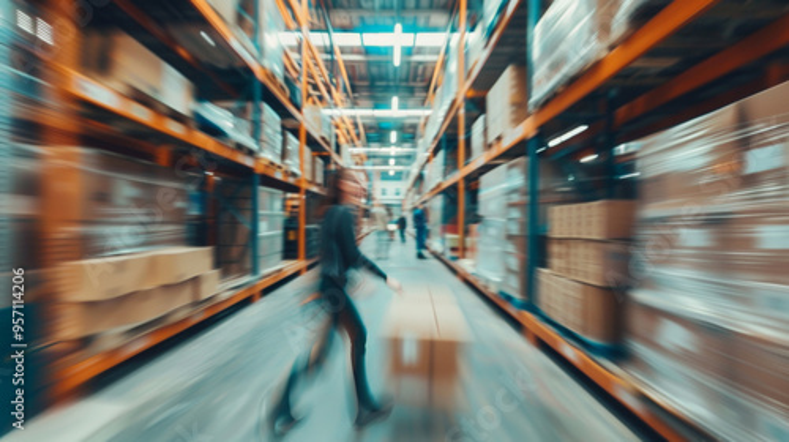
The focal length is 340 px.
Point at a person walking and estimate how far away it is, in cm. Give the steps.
Pixel: (338, 311)
Edge pixels: (291, 428), (344, 172)
Size in pixels = √((344 − 291)² + (428 − 172)²) = 261 px
True size ≈ 170.3 cm
Depth = focal length × true size / size in pixels = 340 × 170.3 / 261 = 221.8 cm
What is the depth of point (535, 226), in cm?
317.7
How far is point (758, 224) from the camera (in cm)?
156.2
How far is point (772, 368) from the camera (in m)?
1.504
